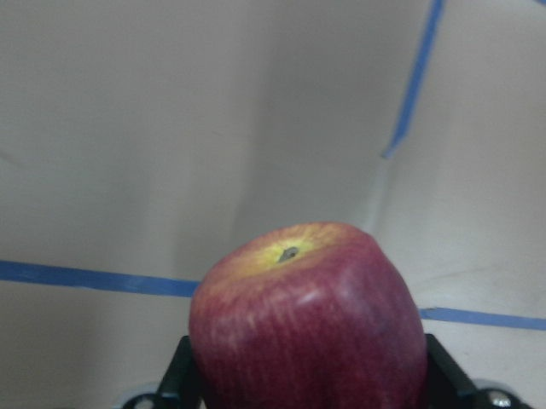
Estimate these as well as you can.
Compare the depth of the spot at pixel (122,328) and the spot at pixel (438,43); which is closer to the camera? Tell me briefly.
The spot at pixel (122,328), it seems.
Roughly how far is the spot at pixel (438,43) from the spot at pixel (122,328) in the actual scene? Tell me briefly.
Around 25.6 centimetres.
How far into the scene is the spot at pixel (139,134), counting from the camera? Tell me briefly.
20.2 centimetres.
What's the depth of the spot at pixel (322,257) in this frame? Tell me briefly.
13.3 centimetres or so.
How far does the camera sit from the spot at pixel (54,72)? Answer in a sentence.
The spot at pixel (54,72) sits about 18.5 centimetres away.
